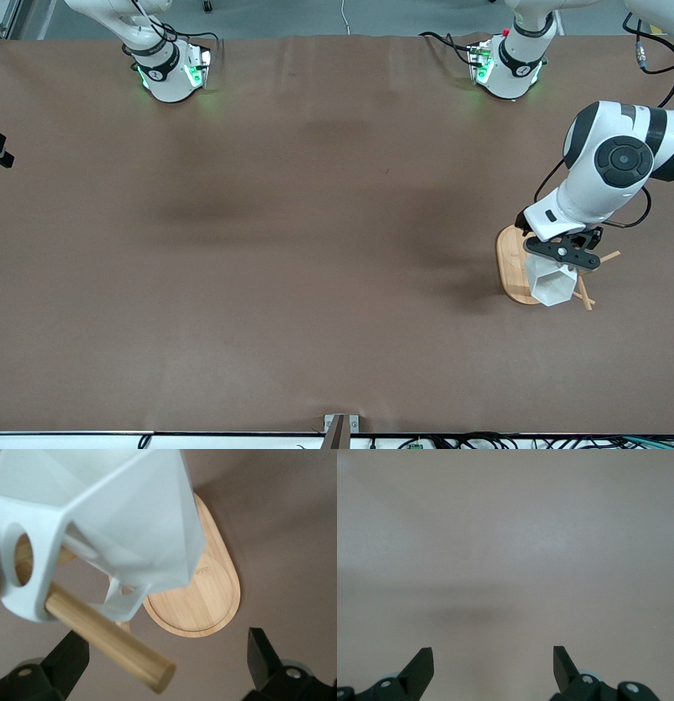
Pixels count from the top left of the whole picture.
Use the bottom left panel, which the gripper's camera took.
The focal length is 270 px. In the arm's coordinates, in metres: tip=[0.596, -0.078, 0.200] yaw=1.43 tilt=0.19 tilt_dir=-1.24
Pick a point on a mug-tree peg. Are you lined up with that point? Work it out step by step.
Mug-tree peg: at (109, 639)
Spot straight below the gripper: (202, 563)
Offset right in the picture ≈ 0.000 m
Offset up in the picture ≈ 0.045 m (measured parallel to the ground, though from here the point appears below the landing spot)
Picture right, in the arm's axes = (cos(yaw), sin(yaw)) = (cos(1.43), sin(1.43)) = (0.140, 0.990)
Picture up, in the arm's axes = (-sin(yaw), cos(yaw)) = (-0.990, 0.140)
Move = offset right × picture right + offset up × picture up = 0.000 × (0.140, 0.990) + 0.045 × (-0.990, 0.140) = (-0.045, 0.006) m
Goal = tip + move = (0.596, -0.078) + (-0.045, 0.006) = (0.551, -0.072) m
Length of the move = √((-0.045)² + 0.006²) = 0.045 m
Lined up (within 0.02 m)? 0.045 ≥ 0.02, so no
